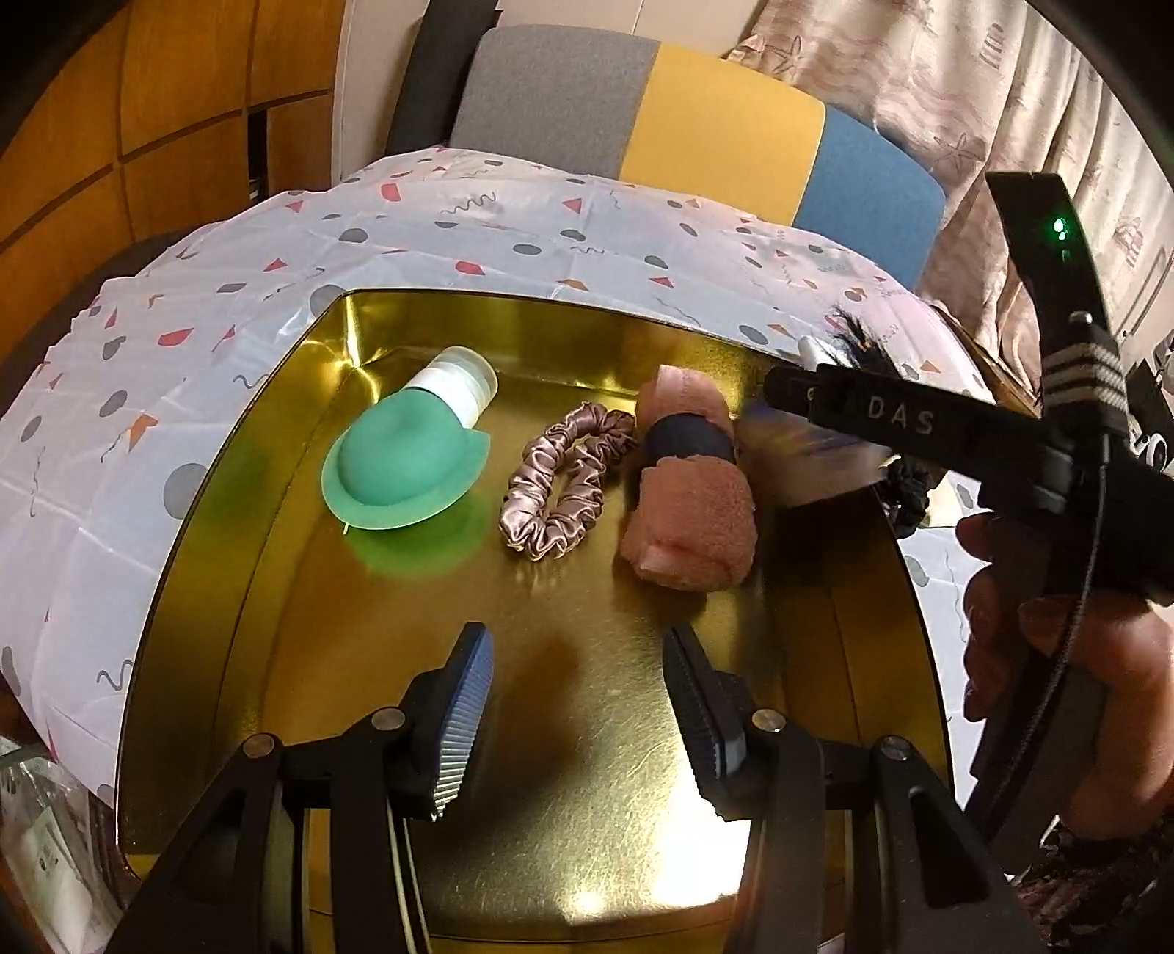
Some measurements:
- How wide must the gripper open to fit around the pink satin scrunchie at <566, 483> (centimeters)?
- That'd be about 3.8cm.
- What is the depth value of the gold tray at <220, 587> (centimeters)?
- The depth is 12.8cm.
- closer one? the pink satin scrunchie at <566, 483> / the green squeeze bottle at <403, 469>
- Looks like the green squeeze bottle.
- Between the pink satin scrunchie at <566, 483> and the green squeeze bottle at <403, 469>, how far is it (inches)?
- Close to 2.7in.
